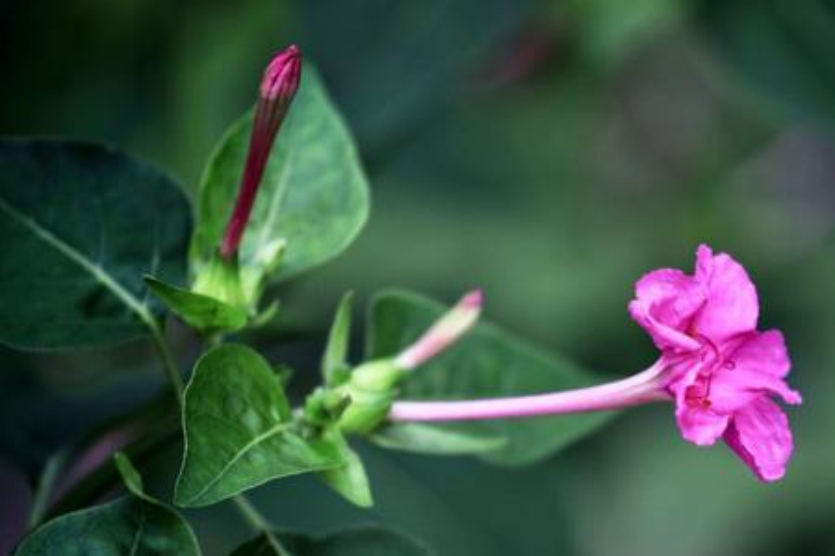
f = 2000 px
1. Need the closer of the green leaf at column 479, row 380 and the pink floral tube at column 685, row 367 to the camera. Tell me briefly.
It looks like the pink floral tube is nearer.
2. How far back from the lens is pixel column 336, row 17? Tell me briefly.
Close to 13.9 in.
3. When you look at this photo, can you tell me which of the two, the elongated bud at column 262, row 138 or pixel column 529, row 367, is positioned farther away from the camera that took it? Tell me briefly.
Pixel column 529, row 367 is further.
4. How far away does pixel column 407, row 21 sit from the point where this was shot? Tell me briefly.
The depth is 14.3 in.
5. Tell me the distance from the camera to pixel column 89, row 325. Tell me briefly.
I'd say 9.5 in.
6. how far is it the elongated bud at column 262, row 138 to the pink floral tube at column 685, row 367
Tell me briefly.
The distance is about 2.1 in.
